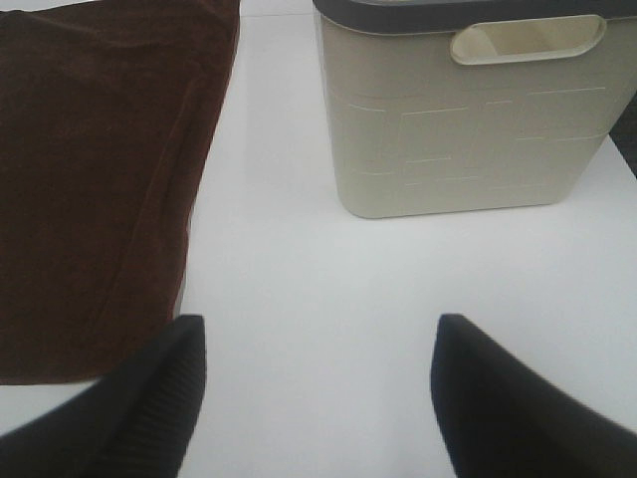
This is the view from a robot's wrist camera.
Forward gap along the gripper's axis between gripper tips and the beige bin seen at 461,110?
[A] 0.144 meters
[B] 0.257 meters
B
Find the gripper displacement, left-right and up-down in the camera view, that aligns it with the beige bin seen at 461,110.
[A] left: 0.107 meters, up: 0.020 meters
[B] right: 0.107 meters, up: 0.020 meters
B
